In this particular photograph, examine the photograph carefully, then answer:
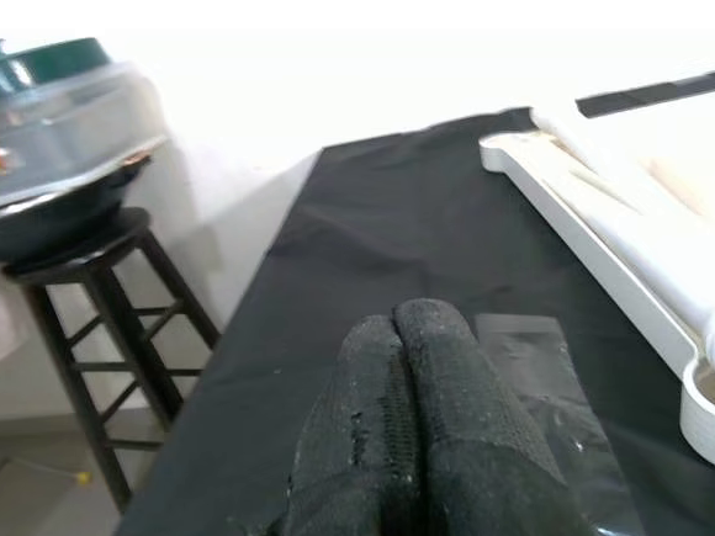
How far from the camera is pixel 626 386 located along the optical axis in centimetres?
25.5

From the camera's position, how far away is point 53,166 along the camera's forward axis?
28.86 inches

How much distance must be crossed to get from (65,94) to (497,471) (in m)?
0.846

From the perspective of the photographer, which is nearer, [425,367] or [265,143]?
[425,367]

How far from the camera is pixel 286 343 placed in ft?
1.242

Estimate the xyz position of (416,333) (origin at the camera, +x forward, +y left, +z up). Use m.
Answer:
(0.082, -0.010, -0.011)

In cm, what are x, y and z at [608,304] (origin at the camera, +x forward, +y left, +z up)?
(31.8, -16.1, -2.4)

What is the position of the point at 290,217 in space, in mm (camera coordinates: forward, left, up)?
(626, 82, 62)

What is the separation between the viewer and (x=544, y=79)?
810 millimetres

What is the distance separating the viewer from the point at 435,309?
0.092 m

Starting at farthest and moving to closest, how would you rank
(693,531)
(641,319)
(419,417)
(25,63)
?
(25,63) → (641,319) → (693,531) → (419,417)

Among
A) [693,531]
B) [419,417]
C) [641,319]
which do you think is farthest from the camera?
[641,319]

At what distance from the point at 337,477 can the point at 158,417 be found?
1.000 meters

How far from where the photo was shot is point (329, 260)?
48.7cm

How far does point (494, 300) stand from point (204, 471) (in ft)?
0.728

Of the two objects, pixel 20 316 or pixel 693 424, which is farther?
pixel 20 316

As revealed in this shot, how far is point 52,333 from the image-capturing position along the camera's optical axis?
2.943 feet

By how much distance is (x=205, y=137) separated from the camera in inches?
37.13

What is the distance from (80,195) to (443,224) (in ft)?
1.846

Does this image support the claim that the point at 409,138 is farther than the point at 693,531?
Yes

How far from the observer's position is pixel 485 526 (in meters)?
0.061

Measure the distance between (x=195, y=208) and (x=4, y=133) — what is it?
358 millimetres
